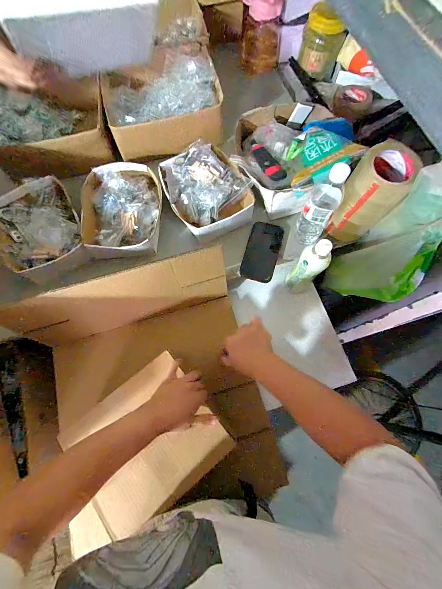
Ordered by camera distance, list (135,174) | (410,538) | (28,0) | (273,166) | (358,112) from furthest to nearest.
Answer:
1. (358,112)
2. (135,174)
3. (273,166)
4. (28,0)
5. (410,538)

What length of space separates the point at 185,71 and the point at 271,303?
2.170ft

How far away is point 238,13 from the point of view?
0.791 m

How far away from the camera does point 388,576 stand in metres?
0.194

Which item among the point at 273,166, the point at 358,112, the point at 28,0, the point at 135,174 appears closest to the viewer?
the point at 28,0

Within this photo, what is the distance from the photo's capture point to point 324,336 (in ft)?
2.187

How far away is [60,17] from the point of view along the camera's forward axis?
41.6 centimetres

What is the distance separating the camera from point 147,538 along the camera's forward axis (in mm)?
275

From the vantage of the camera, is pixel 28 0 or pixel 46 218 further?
pixel 46 218

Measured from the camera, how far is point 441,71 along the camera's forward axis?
1.296 feet

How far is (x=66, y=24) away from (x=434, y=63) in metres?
0.615

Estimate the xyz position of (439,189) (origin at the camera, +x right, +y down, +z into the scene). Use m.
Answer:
(0.376, -0.182, 0.430)

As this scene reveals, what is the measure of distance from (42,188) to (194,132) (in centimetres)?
43.1

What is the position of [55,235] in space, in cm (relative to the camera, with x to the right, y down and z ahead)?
(-42.0, -15.1, 63.4)

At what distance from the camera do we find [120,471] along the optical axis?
1.551 ft

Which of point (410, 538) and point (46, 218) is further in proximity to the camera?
point (46, 218)

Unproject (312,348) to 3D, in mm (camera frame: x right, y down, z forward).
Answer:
(239, 140, 651)

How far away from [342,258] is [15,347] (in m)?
0.862

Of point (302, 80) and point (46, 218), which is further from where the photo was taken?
point (302, 80)

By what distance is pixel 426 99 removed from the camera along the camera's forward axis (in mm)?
426

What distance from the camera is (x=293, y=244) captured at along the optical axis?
664mm

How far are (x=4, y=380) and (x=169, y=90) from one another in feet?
2.766

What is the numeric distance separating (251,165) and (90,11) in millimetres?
400
